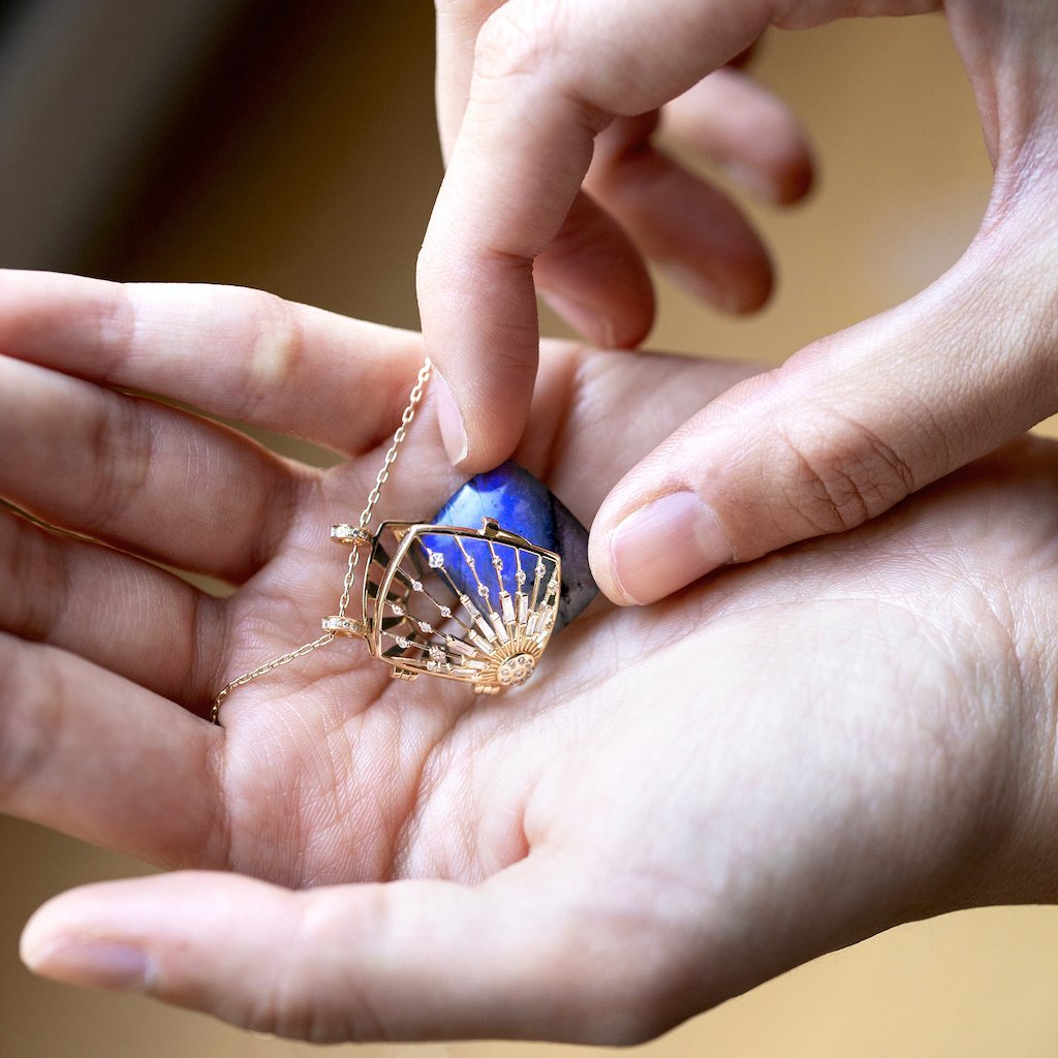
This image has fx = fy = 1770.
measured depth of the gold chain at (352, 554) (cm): 23
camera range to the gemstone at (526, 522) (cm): 23
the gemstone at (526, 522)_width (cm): 2
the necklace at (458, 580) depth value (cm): 23
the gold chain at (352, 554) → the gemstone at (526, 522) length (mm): 23
